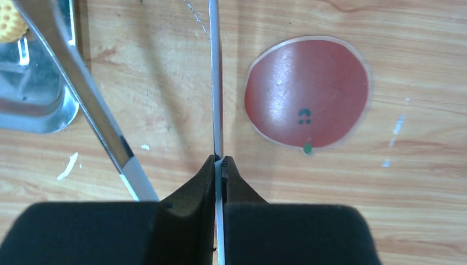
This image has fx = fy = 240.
Because of the yellow doughnut, which side of the frame is the safe lane, left or right?
Answer: Right.
Would tapping the red coaster near (307,93) from the right move it closer to the middle of the image?
Answer: Yes.
Want the yellow doughnut farther from the image centre? Push it from which side, left or right?
Answer: Right.
